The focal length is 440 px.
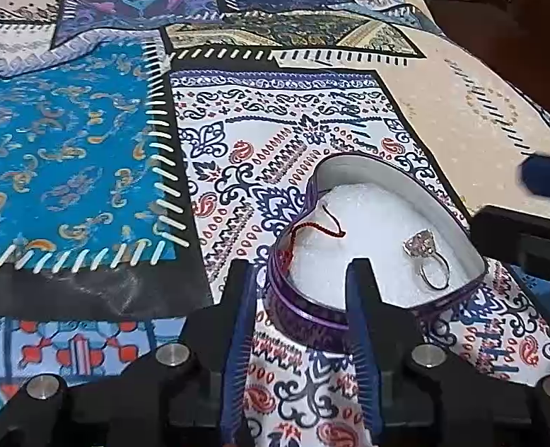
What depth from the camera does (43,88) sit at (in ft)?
0.968

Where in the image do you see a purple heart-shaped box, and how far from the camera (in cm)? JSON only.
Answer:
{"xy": [302, 317], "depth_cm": 17.5}

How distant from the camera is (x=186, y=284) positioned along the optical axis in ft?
0.698

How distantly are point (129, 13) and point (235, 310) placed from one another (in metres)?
0.466

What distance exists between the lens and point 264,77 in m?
0.309

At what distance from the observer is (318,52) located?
343 millimetres

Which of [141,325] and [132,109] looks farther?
[132,109]

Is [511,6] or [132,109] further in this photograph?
[511,6]

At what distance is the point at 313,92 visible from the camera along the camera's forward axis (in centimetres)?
31.2

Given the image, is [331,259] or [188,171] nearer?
[331,259]

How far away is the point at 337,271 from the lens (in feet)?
0.638

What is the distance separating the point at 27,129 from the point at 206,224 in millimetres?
142

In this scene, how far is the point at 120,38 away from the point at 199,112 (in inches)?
6.48

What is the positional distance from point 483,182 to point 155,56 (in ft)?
0.877

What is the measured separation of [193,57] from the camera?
0.304 metres

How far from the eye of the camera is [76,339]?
0.176 meters

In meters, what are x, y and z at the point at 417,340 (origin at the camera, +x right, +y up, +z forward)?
(0.030, -0.026, 0.089)

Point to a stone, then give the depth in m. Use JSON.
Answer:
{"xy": [428, 259], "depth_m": 0.201}

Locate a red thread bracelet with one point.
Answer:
(319, 225)

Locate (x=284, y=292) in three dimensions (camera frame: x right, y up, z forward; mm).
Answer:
(4, -28, 177)
